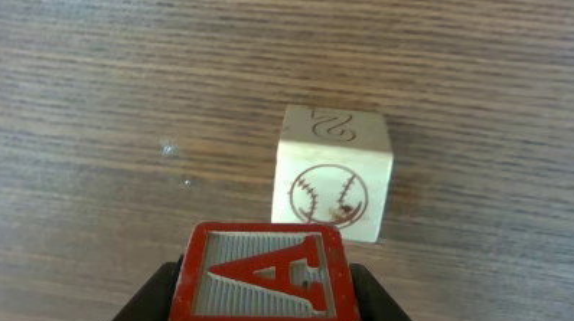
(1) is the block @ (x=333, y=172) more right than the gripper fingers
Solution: Yep
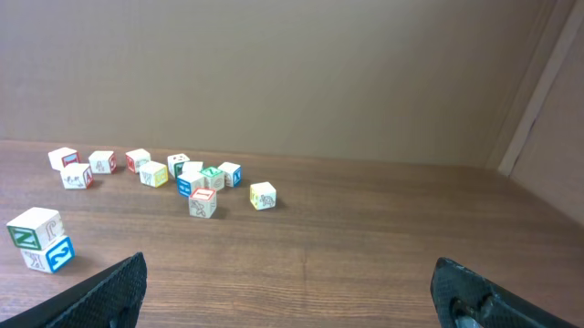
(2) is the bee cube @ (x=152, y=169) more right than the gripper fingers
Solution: Nope
